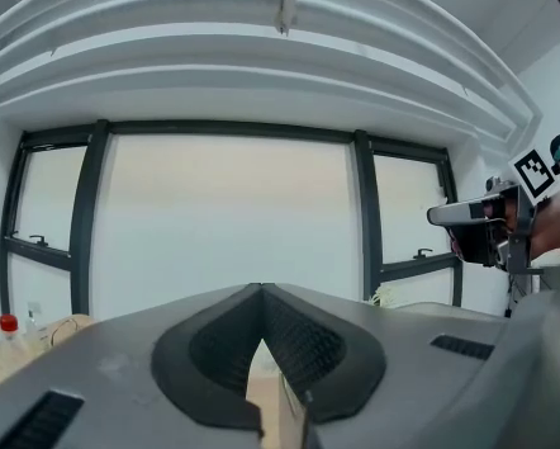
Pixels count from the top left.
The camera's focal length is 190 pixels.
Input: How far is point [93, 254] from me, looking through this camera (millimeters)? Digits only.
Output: 805
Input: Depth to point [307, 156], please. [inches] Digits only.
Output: 43.5
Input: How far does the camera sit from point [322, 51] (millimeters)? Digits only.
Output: 714
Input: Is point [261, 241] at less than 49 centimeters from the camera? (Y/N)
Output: N.
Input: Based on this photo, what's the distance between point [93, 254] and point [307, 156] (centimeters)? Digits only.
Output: 139.4
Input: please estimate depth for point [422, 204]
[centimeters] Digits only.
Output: 124.6
